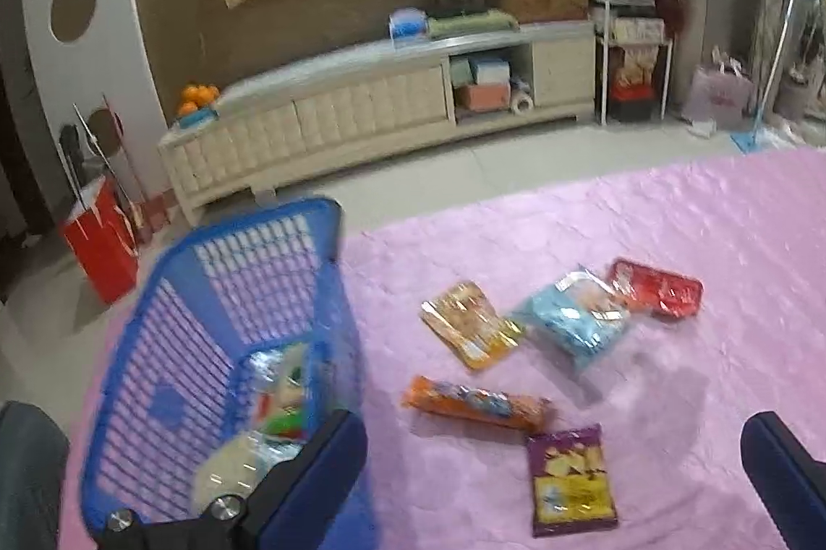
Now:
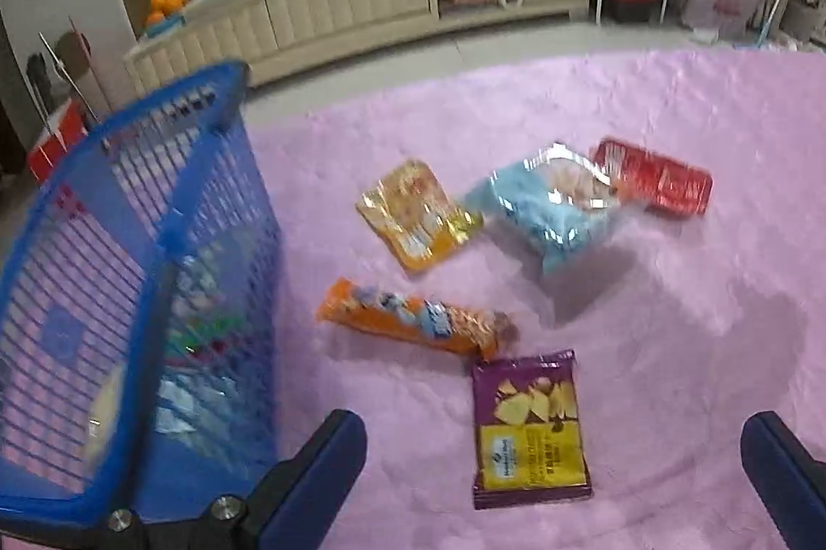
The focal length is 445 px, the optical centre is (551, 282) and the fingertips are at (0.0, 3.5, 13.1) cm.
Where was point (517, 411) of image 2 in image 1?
[561, 467]
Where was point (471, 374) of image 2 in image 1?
[526, 443]
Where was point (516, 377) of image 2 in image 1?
[559, 444]
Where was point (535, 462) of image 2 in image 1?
[576, 502]
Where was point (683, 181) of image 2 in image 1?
[679, 289]
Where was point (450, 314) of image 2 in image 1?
[510, 400]
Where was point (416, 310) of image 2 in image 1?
[484, 398]
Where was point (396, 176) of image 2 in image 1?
[452, 294]
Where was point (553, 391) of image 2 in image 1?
[586, 452]
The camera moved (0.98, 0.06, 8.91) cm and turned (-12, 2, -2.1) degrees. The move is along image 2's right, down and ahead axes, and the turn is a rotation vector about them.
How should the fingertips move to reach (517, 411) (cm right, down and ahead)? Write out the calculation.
Match in image 1: (561, 467)
Lens distortion: too large to triangulate
Depth by eye ≈ 20.9 cm
Right of the camera ≈ -1.7 cm
Down from the camera ≈ 6.3 cm
From the fingertips = (right, down, depth) - fingertips = (-1.7, 6.3, 20.9) - (0.0, 3.5, 13.1) = (-1.7, 2.8, 7.8) cm
Between the fingers? no
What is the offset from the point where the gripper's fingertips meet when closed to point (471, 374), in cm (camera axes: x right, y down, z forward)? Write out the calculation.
Match in image 1: (526, 443)
Lens distortion: small
Without the rotation = (526, 443) rotated by (12, -2, 2.1) degrees = (508, 343)
Parallax in x = 508 - 471 = 37 px
Pixels from centre = 508 - 551 = -43 px
Depth = (focal length × move right - pixels from centre × move ahead) / parallax = (445 × 0.98 - (-43) × 8.91) / 37 = (436.1 - (-383.13)) / 37 = 819.23 / 37 = 22.1 cm
Right of the camera ≈ -4.1 cm
Down from the camera ≈ 4.7 cm
From the fingertips = (right, down, depth) - fingertips = (-4.1, 4.7, 22.1) - (0.0, 3.5, 13.1) = (-4.1, 1.2, 9.0) cm
Between the fingers? no
